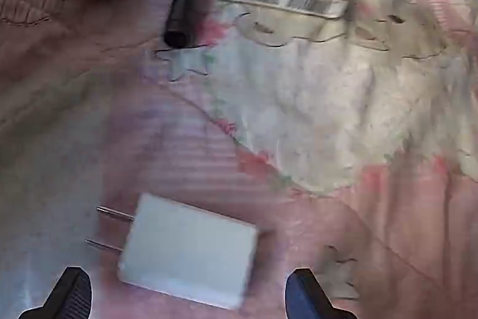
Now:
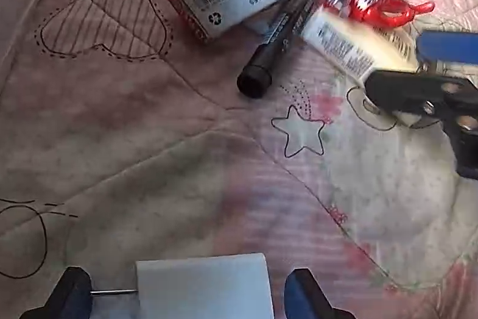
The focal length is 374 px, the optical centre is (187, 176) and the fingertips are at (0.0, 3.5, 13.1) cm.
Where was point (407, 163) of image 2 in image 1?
[306, 74]
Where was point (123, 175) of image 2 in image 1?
[18, 116]
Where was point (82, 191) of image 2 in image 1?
out of view
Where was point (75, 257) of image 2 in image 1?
out of view
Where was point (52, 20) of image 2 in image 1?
out of view
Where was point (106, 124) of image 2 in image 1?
[7, 80]
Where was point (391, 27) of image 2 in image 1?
out of view
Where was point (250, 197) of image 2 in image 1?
[133, 118]
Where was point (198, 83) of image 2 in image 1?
[89, 33]
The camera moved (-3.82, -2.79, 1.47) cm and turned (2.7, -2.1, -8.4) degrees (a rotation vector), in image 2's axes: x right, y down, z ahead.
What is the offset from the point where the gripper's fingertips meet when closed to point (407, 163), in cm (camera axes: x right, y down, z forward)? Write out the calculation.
Match in image 1: (306, 74)
Lens distortion: too large to triangulate
Depth by eye ≈ 16.8 cm
Right of the camera ≈ 11.3 cm
Down from the camera ≈ -0.7 cm
Offset = (right, down, depth) − fingertips = (11.3, -0.7, 16.8) − (0.0, 3.5, 13.1) = (11.3, -4.2, 3.7) cm
Would the fingertips close on that exact spot? no
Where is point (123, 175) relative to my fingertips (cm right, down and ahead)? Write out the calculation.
Match in image 1: (18, 116)
Lens distortion: too large to triangulate
Depth by eye ≈ 13.9 cm
Right of the camera = (x − centre x) × depth ÷ focal length = (123 − 187) × 13.9 ÷ 374 = -2.4 cm
Down from the camera = (y − centre y) × depth ÷ focal length = (175 − 176) × 13.9 ÷ 374 = 0.0 cm
Offset = (right, down, depth) − fingertips = (-2.4, 0.0, 13.9) − (0.0, 3.5, 13.1) = (-2.4, -3.5, 0.8) cm
Would the fingertips close on that exact spot? no
